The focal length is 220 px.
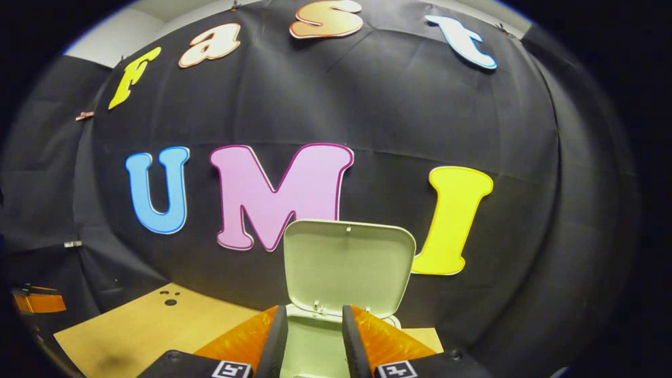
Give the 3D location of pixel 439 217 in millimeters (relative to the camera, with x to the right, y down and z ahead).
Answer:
(225, 62, 436)

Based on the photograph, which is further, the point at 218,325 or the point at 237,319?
the point at 237,319

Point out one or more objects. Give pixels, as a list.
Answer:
- bin (315, 353)

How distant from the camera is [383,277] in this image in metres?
0.278

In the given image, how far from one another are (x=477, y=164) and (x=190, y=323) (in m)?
0.945

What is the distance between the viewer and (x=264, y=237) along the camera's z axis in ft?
1.639

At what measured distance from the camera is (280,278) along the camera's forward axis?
1.717 feet

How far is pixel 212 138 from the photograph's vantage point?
480 mm

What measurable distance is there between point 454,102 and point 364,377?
20.78 inches

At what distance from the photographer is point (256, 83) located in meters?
0.453

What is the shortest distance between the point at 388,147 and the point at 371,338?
403 mm

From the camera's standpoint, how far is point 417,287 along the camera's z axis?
1.564ft

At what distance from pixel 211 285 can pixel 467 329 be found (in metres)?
0.882

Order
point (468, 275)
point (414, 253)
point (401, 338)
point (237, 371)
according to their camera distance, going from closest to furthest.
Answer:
point (237, 371) < point (401, 338) < point (414, 253) < point (468, 275)

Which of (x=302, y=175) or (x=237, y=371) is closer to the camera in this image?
(x=237, y=371)

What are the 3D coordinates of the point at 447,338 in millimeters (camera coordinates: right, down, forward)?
(397, 535, 498)

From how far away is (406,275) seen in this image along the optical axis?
0.888ft

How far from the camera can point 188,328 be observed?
0.433 meters
